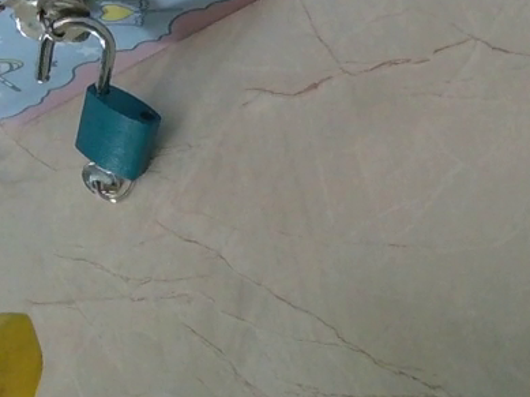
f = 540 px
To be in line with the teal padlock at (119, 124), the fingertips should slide 5.7 cm left.
